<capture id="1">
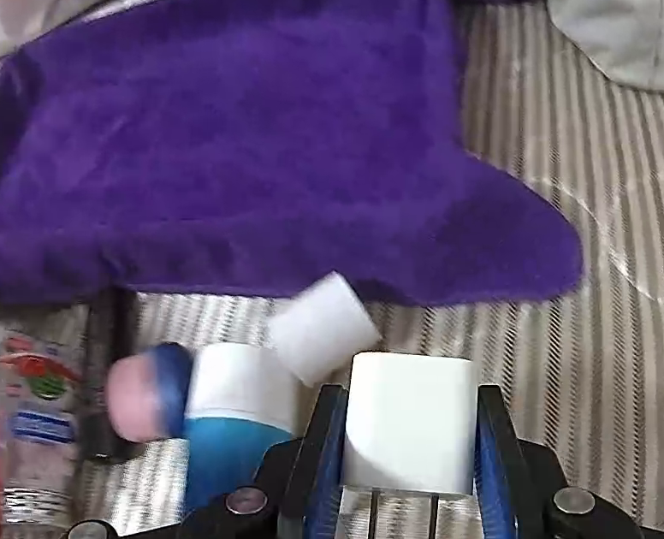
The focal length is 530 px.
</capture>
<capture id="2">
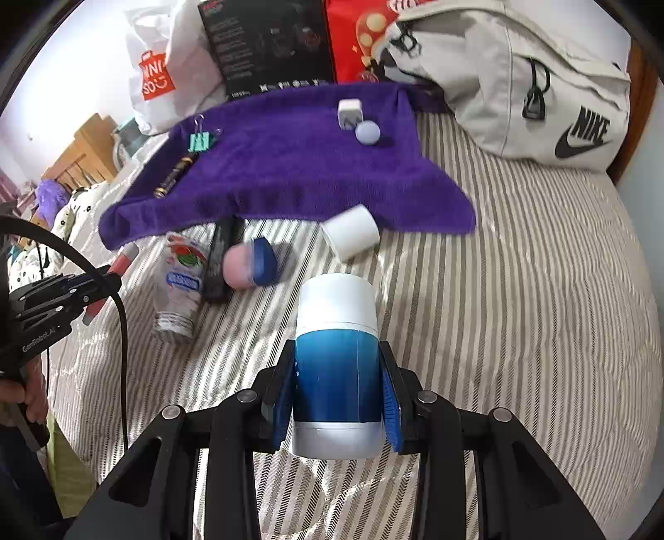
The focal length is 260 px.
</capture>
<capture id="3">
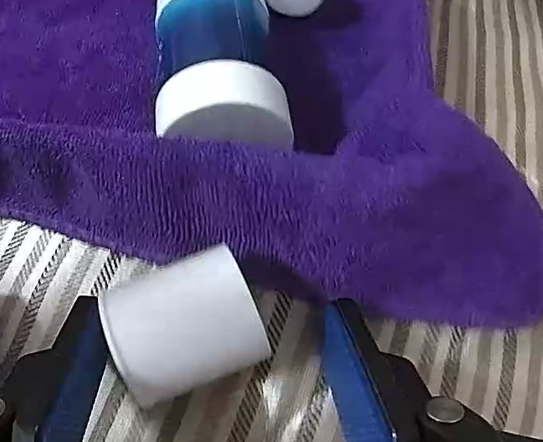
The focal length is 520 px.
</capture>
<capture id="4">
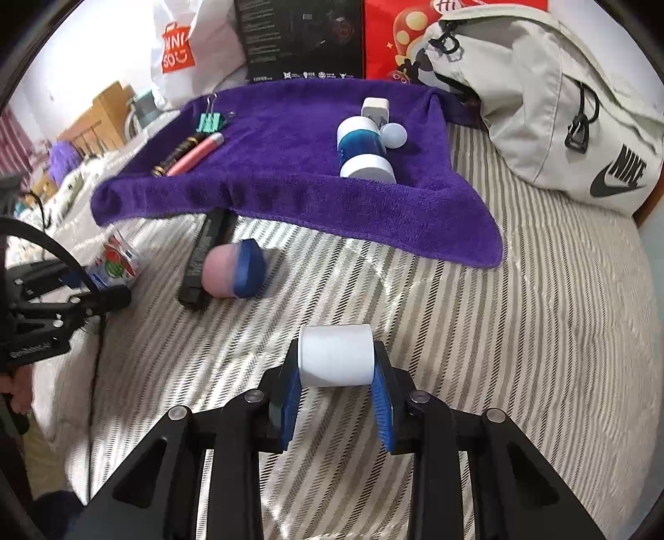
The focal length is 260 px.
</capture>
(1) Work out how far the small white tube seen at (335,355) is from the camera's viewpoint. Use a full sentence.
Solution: Looking through the camera, the small white tube seen at (335,355) is about 10.1 cm away.
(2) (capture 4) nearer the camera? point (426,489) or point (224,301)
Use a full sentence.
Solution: Of point (426,489) and point (224,301), the lower depth value goes to point (426,489).
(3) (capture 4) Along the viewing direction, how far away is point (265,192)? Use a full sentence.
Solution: Point (265,192) sits 15.5 cm from the camera.
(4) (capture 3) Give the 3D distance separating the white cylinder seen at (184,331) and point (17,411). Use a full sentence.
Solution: Going straight from the white cylinder seen at (184,331) to point (17,411) covers 3.9 cm.
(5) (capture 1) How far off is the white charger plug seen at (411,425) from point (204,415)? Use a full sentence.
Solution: Measured in 3D, the distance from point (204,415) to the white charger plug seen at (411,425) is 8.5 cm.
